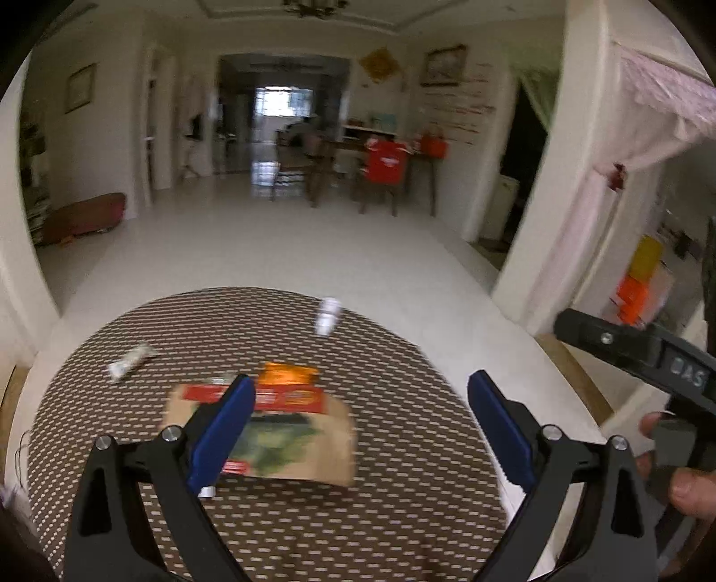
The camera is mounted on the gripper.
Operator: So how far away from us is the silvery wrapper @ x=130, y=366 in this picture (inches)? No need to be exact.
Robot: 10
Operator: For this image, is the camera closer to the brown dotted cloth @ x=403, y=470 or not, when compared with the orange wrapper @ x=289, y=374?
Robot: Yes
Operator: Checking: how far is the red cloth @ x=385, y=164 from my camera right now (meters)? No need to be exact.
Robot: 2.59
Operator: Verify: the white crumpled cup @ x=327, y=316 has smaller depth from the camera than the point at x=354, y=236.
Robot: Yes
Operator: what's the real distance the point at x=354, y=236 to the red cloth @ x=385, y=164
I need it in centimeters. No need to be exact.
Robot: 90
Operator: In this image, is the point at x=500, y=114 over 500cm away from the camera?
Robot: No
